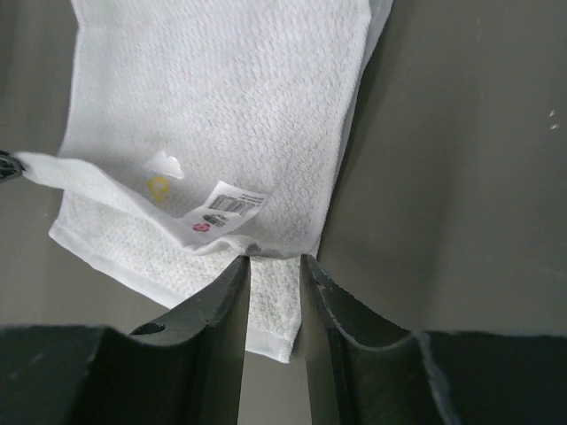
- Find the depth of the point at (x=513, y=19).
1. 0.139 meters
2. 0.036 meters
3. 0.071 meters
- 1
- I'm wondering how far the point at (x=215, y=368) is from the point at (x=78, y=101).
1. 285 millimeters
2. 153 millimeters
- 1
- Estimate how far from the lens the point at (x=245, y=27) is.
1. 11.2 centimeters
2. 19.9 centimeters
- 2
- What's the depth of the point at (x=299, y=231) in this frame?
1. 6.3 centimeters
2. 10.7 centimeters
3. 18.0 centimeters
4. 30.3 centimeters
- 3
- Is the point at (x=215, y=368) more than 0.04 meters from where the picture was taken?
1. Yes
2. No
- 1
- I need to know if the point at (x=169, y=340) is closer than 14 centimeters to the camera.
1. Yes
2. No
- 1
